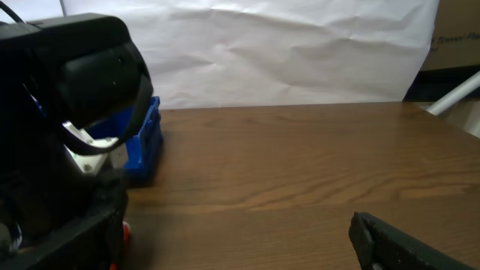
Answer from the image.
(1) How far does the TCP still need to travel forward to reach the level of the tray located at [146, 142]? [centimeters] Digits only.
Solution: 24.3
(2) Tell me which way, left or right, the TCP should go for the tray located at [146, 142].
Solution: left
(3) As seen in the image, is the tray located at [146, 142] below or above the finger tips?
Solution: above
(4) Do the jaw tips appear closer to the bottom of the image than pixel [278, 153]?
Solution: yes
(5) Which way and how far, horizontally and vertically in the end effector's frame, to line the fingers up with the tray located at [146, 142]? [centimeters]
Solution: 14.2 left and 10.7 down
